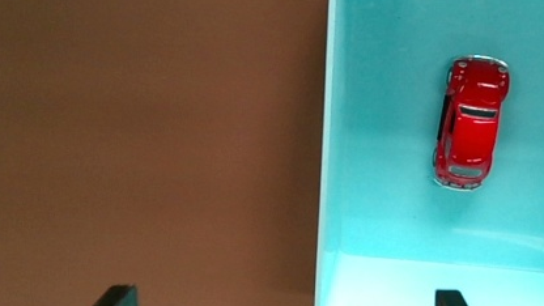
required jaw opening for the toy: 0.042 meters.
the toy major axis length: 0.101 meters.
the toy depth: 0.356 meters.
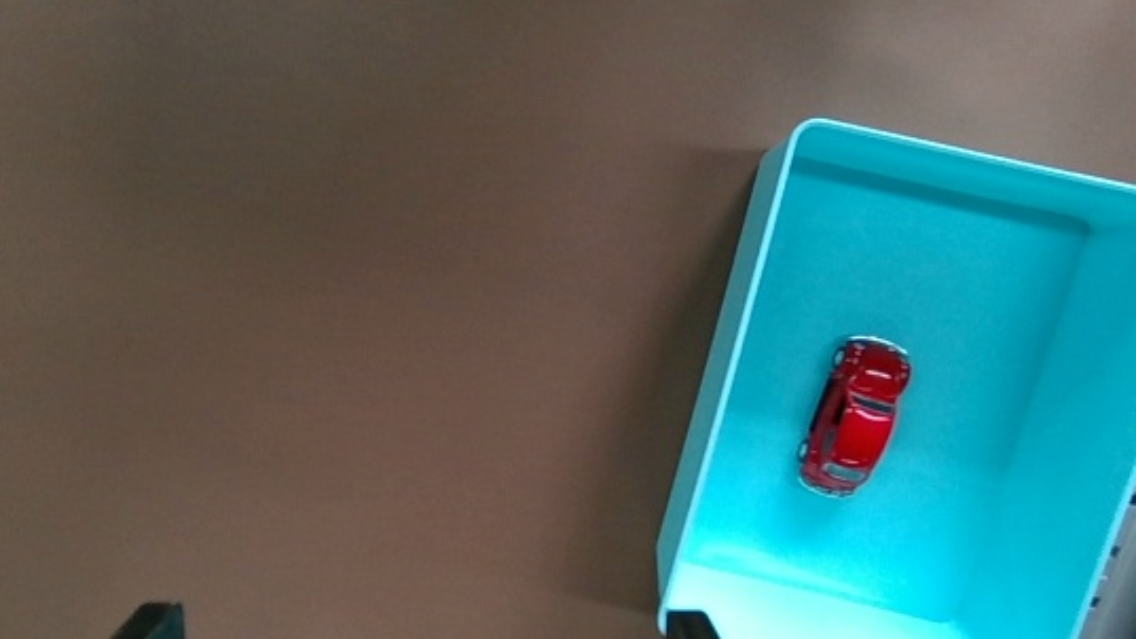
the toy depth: 0.501 meters.
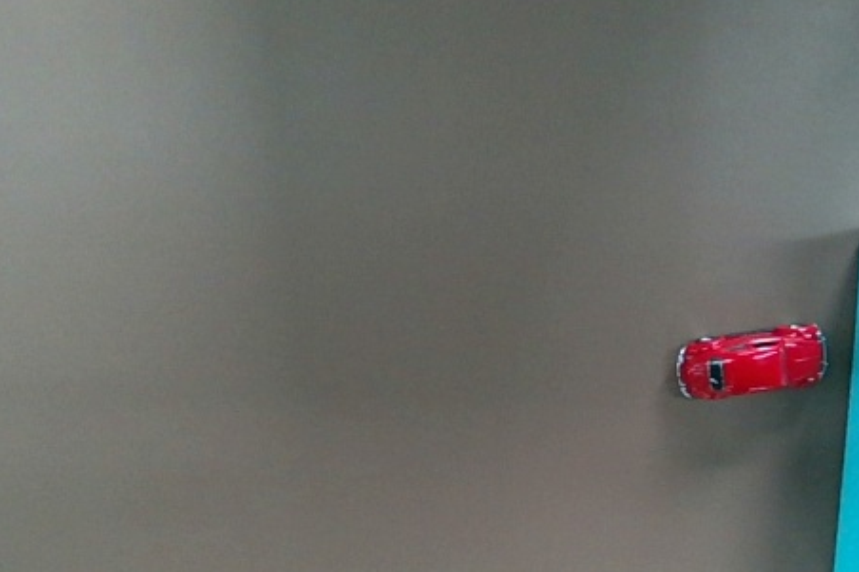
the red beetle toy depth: 0.483 meters.
